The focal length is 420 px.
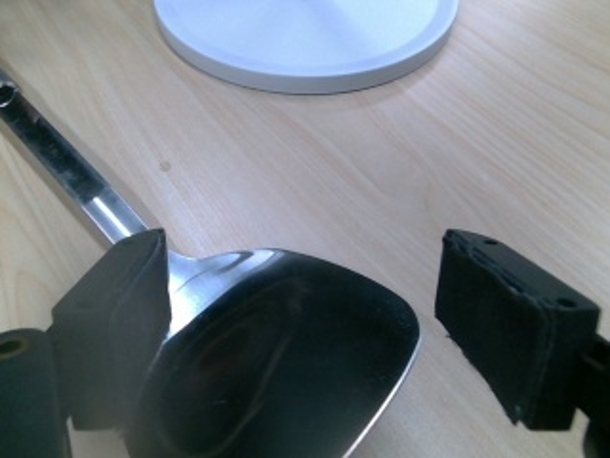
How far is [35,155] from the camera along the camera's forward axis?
0.201 metres

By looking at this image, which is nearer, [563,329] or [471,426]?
[563,329]

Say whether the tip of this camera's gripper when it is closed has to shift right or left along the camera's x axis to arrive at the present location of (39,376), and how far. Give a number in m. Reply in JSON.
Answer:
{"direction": "left", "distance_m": 0.034}

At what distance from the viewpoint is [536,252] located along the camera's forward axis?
19.5 cm

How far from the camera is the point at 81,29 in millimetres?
267

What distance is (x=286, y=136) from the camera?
0.224m

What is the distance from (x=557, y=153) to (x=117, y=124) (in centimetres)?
23.7

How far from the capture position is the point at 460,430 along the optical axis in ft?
0.503

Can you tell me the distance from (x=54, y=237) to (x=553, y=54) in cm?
30.9

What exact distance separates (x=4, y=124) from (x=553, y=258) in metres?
0.285

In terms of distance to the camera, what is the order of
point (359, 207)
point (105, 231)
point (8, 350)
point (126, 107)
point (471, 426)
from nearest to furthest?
point (8, 350) → point (471, 426) → point (105, 231) → point (359, 207) → point (126, 107)

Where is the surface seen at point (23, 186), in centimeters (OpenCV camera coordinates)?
(-14.2, -2.2, 19.6)

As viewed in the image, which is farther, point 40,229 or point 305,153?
point 305,153

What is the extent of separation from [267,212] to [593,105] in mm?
200

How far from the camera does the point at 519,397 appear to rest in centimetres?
7.7

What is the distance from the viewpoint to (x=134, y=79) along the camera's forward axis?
0.243 m

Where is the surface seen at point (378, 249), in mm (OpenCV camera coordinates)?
(32, 9, 191)

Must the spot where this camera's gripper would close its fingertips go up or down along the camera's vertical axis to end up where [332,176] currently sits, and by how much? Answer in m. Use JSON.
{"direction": "up", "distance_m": 0.033}

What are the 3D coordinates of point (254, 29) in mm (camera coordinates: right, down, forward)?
(-32, -124, 256)

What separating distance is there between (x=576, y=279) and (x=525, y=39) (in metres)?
0.175

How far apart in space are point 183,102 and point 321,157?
88 millimetres

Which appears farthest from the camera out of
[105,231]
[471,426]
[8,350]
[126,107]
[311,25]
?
[311,25]

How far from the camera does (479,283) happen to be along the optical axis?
0.282 feet

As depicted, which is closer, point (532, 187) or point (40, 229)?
point (40, 229)

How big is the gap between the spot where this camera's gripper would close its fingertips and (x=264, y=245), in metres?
0.077

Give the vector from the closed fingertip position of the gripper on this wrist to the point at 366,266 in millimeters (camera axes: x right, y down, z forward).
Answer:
(28, 10, 73)

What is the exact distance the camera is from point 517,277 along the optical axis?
3.12 inches
